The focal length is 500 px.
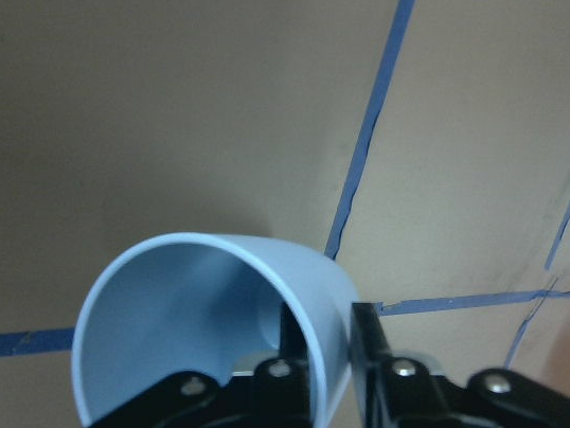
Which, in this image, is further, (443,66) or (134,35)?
(443,66)

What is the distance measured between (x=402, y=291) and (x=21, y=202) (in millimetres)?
215

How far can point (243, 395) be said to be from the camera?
0.106 m

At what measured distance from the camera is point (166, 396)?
10.7cm

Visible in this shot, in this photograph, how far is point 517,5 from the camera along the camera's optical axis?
10.45 inches

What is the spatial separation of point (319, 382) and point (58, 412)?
0.131 metres

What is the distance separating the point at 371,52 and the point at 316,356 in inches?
5.80

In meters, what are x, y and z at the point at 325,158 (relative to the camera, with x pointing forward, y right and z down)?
(0.232, 0.019, -0.026)

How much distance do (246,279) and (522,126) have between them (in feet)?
0.669

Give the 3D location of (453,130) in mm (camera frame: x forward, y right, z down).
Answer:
(274, 94, -46)

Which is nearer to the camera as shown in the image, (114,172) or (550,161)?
(114,172)

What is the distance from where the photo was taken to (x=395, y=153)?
256mm

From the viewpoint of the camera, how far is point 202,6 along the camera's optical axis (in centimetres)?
17.7

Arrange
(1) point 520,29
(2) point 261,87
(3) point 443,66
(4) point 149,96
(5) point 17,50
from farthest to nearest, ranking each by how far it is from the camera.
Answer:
(1) point 520,29 > (3) point 443,66 > (2) point 261,87 > (4) point 149,96 > (5) point 17,50

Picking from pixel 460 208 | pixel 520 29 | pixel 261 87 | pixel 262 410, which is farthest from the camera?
pixel 460 208

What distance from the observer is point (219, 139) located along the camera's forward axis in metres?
0.199

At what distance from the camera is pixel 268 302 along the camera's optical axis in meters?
0.241

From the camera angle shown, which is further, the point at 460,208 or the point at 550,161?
the point at 550,161

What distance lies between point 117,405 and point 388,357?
0.208ft

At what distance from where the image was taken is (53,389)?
0.655 feet

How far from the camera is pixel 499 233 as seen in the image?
1.114ft

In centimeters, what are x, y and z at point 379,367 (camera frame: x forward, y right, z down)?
(11.7, 2.2, 3.6)

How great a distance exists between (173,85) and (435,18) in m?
0.135
